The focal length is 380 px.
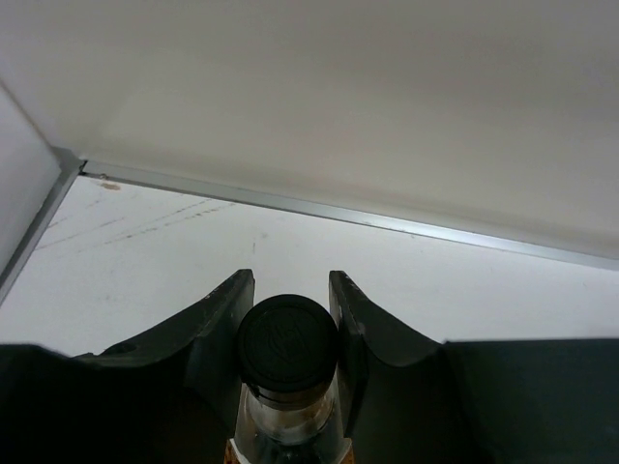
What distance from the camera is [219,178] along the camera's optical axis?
1.933 feet

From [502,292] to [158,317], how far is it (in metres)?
0.464

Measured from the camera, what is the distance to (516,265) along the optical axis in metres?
0.542

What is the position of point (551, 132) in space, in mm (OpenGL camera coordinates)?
(265, 111, -395)

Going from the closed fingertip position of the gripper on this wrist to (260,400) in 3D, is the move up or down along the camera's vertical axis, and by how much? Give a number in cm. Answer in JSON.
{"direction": "down", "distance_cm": 3.1}

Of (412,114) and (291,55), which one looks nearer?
(291,55)

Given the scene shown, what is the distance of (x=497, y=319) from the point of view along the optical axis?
0.500 m

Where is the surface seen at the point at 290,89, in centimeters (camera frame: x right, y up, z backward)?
(-1.3, 16.2, -41.2)

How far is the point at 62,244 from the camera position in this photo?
51.8 cm

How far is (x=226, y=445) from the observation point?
104 millimetres

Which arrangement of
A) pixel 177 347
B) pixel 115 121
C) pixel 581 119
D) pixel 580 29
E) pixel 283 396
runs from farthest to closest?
pixel 115 121, pixel 581 119, pixel 580 29, pixel 283 396, pixel 177 347

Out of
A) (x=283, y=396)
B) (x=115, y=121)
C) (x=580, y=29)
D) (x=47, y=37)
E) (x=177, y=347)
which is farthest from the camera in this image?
(x=115, y=121)

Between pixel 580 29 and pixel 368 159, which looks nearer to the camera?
pixel 580 29

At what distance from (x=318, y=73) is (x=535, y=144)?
0.251 meters

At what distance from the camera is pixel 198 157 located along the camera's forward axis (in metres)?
0.554

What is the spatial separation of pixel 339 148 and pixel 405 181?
0.106m

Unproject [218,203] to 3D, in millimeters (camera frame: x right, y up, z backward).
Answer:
(-125, 51, -562)

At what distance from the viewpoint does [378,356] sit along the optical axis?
6.5cm

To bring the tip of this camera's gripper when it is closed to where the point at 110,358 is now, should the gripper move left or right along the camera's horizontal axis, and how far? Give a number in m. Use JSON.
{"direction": "left", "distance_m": 0.028}

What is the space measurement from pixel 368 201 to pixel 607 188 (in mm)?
294

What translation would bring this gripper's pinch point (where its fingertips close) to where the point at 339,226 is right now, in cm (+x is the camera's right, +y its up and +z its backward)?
(6.0, 3.3, -40.6)

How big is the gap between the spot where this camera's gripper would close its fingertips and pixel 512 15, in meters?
0.303

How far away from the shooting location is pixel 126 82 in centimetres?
45.1

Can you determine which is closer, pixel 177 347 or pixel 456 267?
pixel 177 347

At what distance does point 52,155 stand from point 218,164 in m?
0.290

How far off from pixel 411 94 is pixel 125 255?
0.415m

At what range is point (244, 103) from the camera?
17.49 inches
